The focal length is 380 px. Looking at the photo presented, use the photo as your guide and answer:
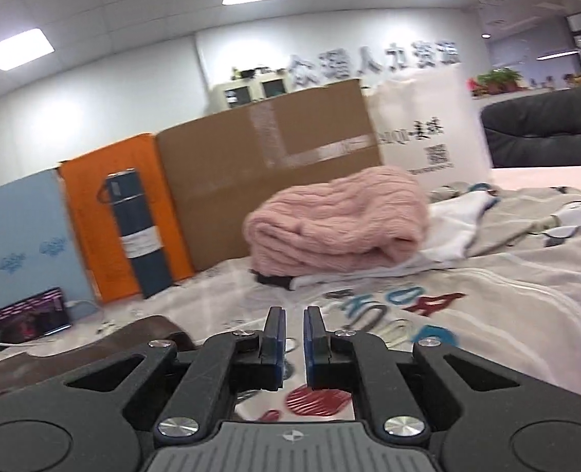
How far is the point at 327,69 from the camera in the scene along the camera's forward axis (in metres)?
4.314

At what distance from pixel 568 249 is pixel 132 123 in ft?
13.703

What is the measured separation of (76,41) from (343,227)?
3.749m

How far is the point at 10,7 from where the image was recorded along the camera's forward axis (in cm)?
184.8

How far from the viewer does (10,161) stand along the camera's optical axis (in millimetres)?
3326

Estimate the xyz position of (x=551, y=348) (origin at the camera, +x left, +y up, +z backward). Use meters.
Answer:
(-0.171, -0.075, -0.200)

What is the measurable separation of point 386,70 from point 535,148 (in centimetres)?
339.6

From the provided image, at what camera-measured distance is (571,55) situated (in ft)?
12.870

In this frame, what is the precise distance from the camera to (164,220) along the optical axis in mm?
674

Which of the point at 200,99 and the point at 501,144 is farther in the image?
the point at 200,99

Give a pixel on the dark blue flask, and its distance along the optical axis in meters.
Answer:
[139,237], 0.606 meters

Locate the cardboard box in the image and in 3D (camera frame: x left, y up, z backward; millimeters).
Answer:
(262, 170), at (52, 124, -717)

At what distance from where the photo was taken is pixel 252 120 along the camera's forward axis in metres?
0.700

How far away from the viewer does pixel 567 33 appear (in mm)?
3856

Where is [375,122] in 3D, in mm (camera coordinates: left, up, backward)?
(-185, 250, -800)

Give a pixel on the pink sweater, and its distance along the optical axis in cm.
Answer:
(340, 224), 44.1 cm

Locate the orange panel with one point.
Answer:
[108, 211]

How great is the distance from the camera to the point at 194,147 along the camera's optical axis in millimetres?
692

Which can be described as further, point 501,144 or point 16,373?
point 501,144

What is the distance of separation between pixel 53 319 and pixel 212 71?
12.860ft

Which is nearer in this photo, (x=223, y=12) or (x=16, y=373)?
(x=16, y=373)
